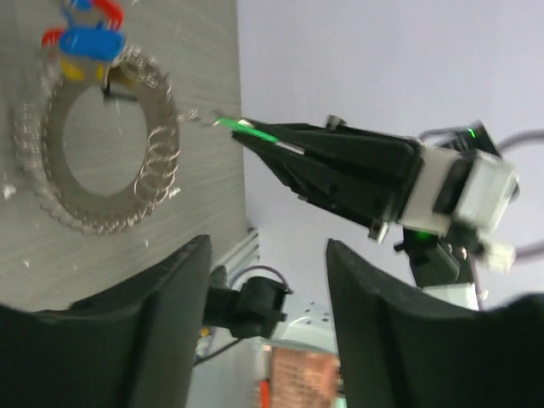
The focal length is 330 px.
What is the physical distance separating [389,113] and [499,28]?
23.6 centimetres

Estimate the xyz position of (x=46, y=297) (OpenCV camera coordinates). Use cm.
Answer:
(-20.6, 8.3, 30.0)

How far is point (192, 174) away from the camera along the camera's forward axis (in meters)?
0.54

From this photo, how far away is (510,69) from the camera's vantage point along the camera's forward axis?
0.62 m

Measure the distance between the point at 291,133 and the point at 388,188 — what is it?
0.08 metres

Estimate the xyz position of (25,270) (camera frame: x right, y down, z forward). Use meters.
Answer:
(-0.211, 0.055, 0.281)

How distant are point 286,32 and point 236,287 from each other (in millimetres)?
562

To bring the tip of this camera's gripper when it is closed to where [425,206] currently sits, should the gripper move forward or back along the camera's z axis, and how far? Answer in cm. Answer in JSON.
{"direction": "forward", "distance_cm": 7.6}

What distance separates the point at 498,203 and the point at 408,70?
22.15 inches

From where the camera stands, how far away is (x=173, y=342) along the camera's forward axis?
93 mm

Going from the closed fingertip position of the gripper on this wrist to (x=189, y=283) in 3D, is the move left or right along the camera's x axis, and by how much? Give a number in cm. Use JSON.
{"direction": "left", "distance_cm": 2.5}

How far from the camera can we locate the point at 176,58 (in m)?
0.48

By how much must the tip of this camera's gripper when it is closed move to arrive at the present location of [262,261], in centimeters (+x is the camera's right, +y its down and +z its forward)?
(-2.3, 12.7, 71.7)

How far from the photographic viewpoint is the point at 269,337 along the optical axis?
491mm

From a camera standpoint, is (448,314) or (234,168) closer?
(448,314)

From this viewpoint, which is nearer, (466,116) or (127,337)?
(127,337)

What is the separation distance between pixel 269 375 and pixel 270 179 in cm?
50.1

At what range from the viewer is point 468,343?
0.156 feet

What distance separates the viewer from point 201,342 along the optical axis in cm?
57.2

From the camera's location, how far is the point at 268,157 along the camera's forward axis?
0.867ft

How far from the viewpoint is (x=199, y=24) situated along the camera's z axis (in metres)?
0.54

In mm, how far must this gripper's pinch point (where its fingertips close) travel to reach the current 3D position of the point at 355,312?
61

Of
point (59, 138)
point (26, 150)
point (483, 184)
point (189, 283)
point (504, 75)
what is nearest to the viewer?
point (189, 283)

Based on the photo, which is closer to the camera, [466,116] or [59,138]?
[59,138]

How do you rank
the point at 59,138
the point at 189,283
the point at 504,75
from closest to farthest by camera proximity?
the point at 189,283
the point at 59,138
the point at 504,75

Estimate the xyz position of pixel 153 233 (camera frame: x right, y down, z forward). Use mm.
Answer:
(-159, 37, 447)

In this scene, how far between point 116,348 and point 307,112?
2.371ft
